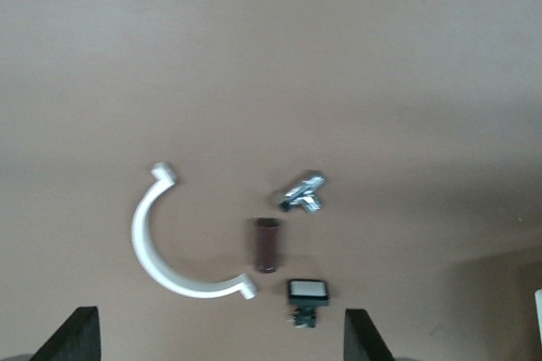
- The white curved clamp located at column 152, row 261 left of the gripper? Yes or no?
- Yes.
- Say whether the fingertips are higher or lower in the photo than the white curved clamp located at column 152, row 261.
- In the photo, the fingertips appear lower than the white curved clamp located at column 152, row 261.
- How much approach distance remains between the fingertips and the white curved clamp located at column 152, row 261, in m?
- About 0.345 m, forward only.
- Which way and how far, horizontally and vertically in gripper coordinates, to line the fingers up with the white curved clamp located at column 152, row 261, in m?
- Shift 0.108 m left and 0.076 m down.
